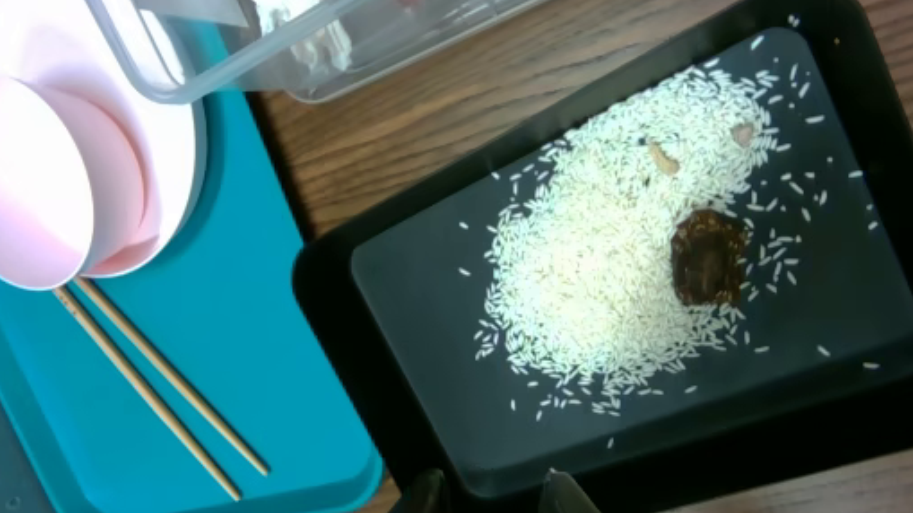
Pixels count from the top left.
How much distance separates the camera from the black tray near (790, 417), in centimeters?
27.6 cm
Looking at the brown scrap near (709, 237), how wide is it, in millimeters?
29 mm
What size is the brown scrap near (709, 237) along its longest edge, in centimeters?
4.3 cm
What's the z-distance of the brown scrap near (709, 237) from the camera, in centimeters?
24.9 cm
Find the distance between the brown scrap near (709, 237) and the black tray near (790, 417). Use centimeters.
10.0 cm
